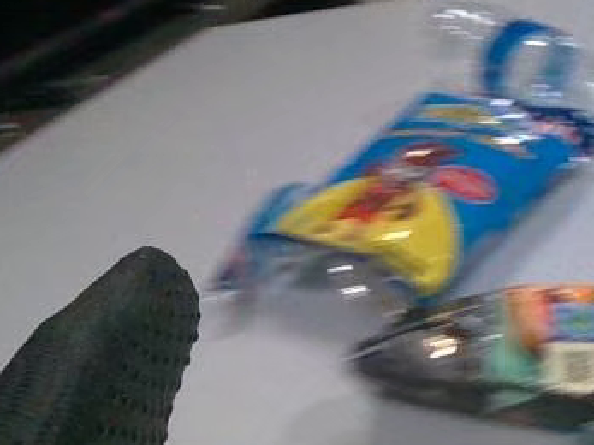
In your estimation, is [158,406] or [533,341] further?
[533,341]

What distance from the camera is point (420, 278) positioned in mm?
265

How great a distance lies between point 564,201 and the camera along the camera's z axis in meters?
0.325

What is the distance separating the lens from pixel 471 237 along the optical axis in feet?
0.924

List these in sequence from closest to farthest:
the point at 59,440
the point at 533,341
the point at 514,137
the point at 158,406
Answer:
the point at 59,440, the point at 158,406, the point at 533,341, the point at 514,137

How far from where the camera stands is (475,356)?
23.1cm

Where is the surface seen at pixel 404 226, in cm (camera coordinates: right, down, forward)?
(4.4, 0.2, 28.2)

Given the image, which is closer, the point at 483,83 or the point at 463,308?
the point at 463,308

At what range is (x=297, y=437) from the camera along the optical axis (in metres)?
0.255

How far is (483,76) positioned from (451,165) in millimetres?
108

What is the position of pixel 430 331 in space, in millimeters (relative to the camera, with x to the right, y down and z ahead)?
(47, 39, 243)

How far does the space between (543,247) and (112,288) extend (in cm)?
25.2

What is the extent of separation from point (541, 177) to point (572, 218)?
0.95 inches

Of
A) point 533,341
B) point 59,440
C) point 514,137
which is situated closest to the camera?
point 59,440

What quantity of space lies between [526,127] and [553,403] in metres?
0.156

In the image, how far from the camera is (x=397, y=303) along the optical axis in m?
0.267

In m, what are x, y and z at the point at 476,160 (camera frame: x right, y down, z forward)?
(0.081, -0.028, 0.308)

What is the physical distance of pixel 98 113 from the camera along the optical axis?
727mm

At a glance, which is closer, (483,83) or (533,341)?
(533,341)

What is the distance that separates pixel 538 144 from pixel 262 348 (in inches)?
6.17

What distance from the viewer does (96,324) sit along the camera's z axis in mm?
77

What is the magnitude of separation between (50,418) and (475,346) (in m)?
0.189

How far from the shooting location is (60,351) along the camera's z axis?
7.2 centimetres
